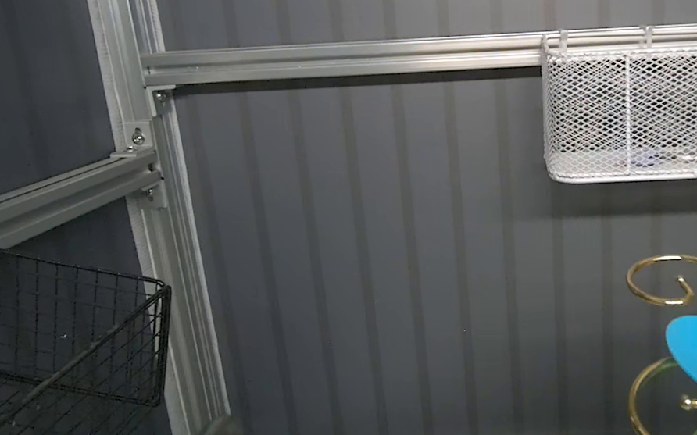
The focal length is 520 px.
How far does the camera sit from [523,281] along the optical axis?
600 millimetres

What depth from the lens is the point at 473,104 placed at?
0.550m

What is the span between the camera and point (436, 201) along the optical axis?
598 millimetres

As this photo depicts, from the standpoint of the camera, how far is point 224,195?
0.668m

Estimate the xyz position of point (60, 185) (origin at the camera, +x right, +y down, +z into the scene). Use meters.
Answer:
(-0.233, -0.032, 0.543)

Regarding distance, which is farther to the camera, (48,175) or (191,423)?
(191,423)

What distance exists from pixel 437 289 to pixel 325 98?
9.58 inches

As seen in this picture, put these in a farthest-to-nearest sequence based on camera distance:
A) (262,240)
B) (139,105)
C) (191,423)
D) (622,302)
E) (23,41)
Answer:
1. (191,423)
2. (262,240)
3. (139,105)
4. (622,302)
5. (23,41)

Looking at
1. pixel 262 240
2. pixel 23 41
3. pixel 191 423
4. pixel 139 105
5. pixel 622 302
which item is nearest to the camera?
pixel 23 41

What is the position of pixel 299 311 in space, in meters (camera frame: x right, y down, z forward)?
(-0.047, 0.101, 0.692)

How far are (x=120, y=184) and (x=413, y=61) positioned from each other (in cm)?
31.1

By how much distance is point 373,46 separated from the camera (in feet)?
1.791

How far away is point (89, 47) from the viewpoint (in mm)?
593

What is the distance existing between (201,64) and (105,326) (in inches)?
10.19

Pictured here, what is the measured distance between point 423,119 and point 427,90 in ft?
0.097

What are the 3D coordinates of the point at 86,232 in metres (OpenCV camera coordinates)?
(-0.232, 0.007, 0.595)

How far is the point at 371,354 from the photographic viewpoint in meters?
0.685

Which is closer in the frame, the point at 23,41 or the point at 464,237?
the point at 23,41

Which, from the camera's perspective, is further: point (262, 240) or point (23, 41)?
point (262, 240)

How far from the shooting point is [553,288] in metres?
0.592

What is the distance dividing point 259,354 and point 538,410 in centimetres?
34.9

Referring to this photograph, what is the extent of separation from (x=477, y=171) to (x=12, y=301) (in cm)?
41.1

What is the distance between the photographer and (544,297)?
59.9 centimetres
